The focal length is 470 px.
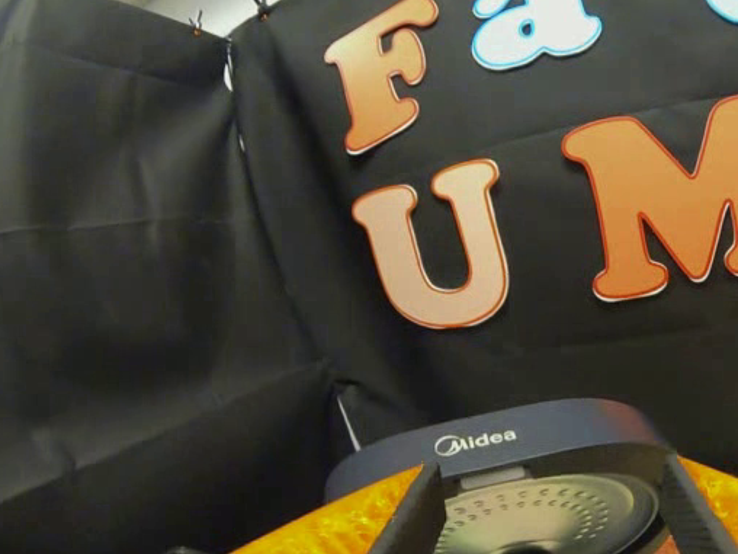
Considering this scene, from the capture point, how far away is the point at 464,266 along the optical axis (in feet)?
2.754

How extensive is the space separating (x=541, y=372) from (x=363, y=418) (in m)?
0.510

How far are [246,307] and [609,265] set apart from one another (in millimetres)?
729

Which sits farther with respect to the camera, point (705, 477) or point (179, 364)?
point (179, 364)

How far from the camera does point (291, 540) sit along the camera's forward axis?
105mm

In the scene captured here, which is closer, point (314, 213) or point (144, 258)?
point (144, 258)

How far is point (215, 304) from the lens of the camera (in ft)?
3.021

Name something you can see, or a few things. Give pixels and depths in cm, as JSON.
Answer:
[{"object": "dark rice cooker", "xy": [494, 444], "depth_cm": 20.3}]

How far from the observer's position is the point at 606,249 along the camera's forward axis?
649 millimetres

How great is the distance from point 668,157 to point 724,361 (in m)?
0.383

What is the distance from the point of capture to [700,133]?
20.78 inches

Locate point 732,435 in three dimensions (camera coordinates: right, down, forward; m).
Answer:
(0.576, 0.319, 0.555)

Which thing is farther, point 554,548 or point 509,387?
point 509,387

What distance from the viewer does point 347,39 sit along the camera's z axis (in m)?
0.960

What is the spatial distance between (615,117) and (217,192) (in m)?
0.844

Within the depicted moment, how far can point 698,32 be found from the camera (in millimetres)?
506

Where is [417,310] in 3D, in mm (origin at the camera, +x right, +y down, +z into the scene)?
(96, 76, 927)

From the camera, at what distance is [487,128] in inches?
30.09
